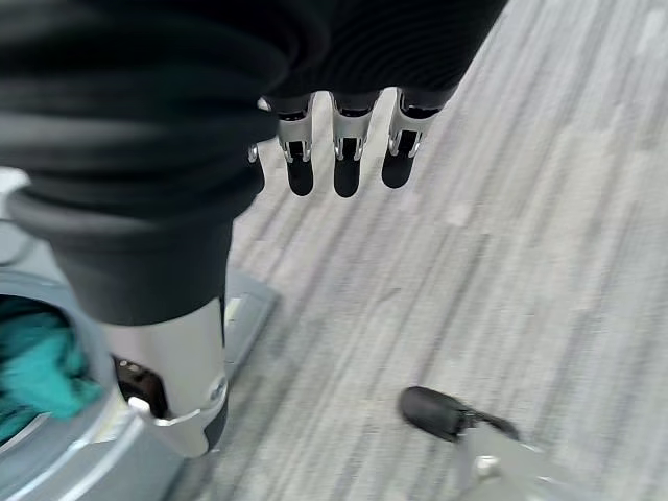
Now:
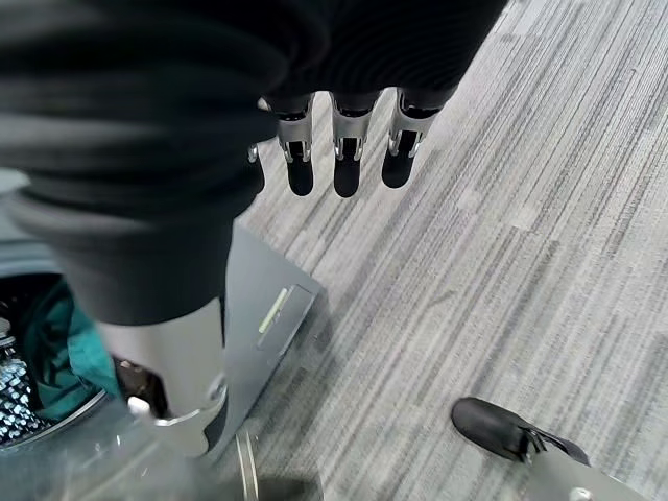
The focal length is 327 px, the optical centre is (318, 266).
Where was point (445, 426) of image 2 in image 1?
[393, 416]
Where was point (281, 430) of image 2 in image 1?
[238, 440]
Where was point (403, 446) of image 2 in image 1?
[355, 440]
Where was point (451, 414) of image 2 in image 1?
[398, 404]
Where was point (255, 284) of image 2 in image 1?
hidden
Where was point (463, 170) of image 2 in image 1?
hidden
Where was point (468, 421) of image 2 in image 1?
[413, 409]
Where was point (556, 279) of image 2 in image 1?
[488, 269]
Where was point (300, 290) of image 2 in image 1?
[253, 299]
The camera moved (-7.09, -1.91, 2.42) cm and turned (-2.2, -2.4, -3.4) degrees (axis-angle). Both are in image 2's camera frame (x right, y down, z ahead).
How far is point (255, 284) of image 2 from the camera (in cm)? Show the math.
Match in image 1: hidden, so can't triangulate
Depth by eye ≈ 54.9 cm
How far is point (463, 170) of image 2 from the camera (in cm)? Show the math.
Match in image 1: hidden, so can't triangulate
Depth by eye ≈ 68.8 cm
